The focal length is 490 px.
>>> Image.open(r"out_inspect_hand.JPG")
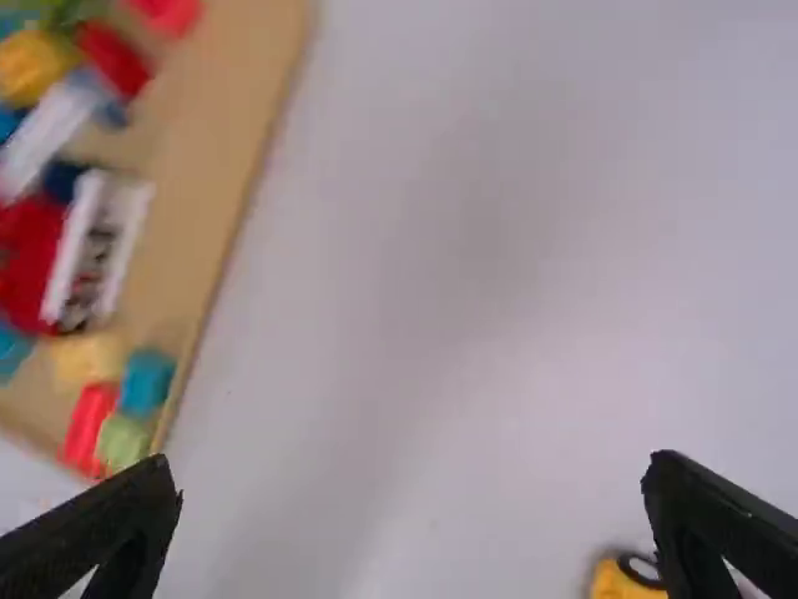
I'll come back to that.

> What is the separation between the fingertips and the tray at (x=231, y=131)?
29.2 cm.
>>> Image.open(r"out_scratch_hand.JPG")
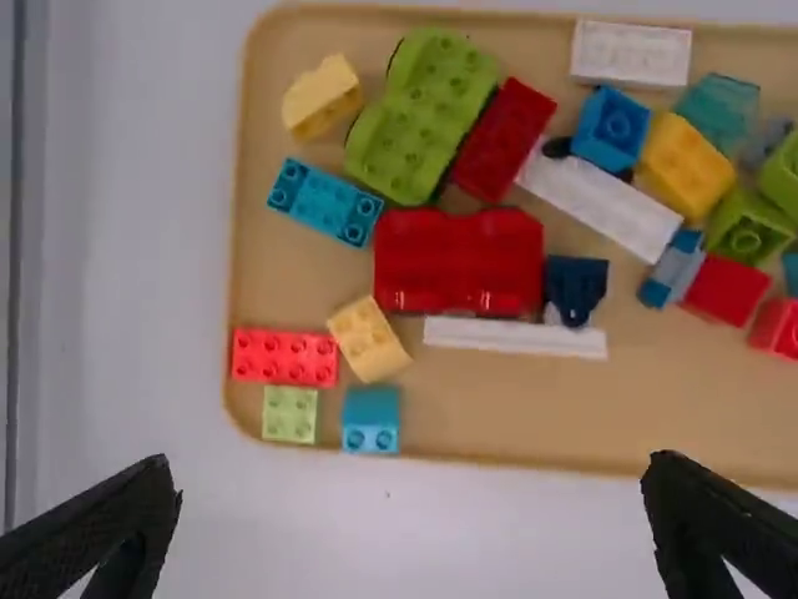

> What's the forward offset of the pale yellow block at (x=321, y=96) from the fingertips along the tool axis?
22.2 cm.
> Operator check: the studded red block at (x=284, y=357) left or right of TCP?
Left.
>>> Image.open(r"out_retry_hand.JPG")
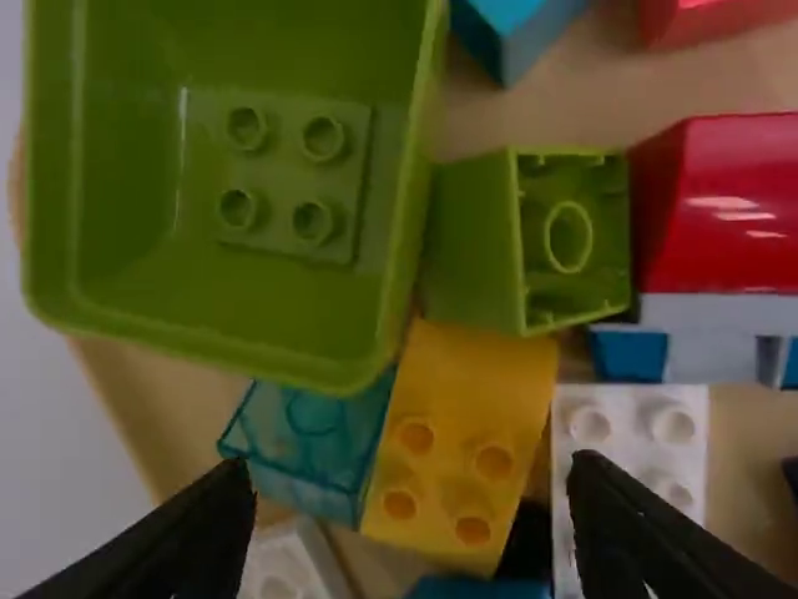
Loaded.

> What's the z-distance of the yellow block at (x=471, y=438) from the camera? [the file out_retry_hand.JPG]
10.6 cm.
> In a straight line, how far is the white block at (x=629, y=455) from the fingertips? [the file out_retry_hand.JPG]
5.0 cm.
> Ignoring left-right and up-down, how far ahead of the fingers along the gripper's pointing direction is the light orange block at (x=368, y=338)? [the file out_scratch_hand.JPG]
17.8 cm.
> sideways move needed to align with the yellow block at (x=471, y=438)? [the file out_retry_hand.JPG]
Right: 1.3 cm.
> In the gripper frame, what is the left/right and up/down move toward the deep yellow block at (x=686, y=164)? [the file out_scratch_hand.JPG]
Right: 15.4 cm, then up: 2.3 cm.
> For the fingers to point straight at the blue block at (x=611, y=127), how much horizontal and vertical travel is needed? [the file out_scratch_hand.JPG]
Right: 10.9 cm, then up: 4.3 cm.
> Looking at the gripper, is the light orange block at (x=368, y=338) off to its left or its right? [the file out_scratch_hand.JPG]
Left.
